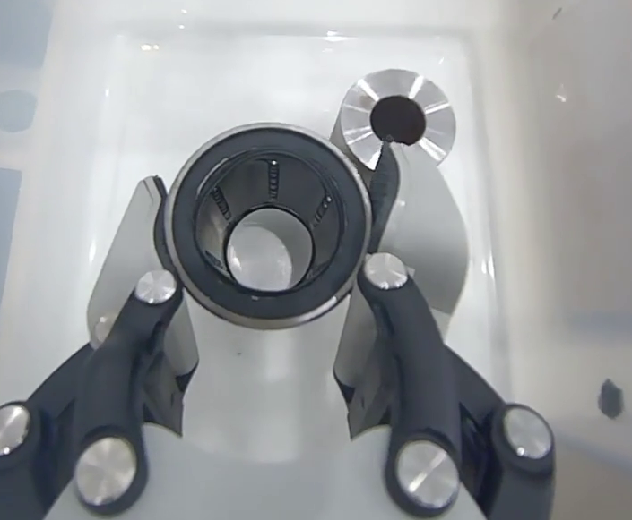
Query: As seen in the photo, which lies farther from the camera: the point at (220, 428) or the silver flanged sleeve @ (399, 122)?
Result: point at (220, 428)
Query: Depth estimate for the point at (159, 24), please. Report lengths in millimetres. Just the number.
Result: 181
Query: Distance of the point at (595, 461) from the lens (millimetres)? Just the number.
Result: 136
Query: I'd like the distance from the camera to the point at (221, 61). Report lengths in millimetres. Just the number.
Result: 185
